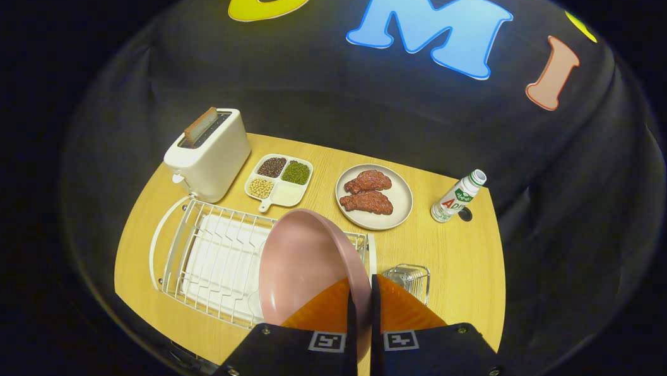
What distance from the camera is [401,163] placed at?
0.658 meters

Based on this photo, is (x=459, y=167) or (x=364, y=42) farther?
(x=459, y=167)

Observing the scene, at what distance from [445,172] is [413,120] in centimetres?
26.0

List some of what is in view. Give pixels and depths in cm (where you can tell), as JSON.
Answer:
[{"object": "worktop", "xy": [460, 264], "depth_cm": 41.7}, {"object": "pink plate", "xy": [303, 264]}]

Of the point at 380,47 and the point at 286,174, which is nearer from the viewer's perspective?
the point at 380,47

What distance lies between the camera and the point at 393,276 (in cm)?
36.5

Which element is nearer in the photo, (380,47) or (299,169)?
(380,47)

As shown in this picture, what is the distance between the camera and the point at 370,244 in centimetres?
35.1

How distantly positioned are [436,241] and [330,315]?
1.527ft

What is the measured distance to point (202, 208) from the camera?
16.86 inches

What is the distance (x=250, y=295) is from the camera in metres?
0.342

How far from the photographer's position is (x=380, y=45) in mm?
370

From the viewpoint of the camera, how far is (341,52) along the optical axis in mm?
412

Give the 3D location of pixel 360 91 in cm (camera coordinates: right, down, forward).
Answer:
(6.2, -29.7, 49.4)

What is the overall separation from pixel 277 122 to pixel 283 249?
54.4 cm

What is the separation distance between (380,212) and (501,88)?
1.667ft

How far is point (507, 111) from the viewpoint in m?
0.386

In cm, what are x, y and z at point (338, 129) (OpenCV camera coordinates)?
(1.1, -20.8, 61.8)
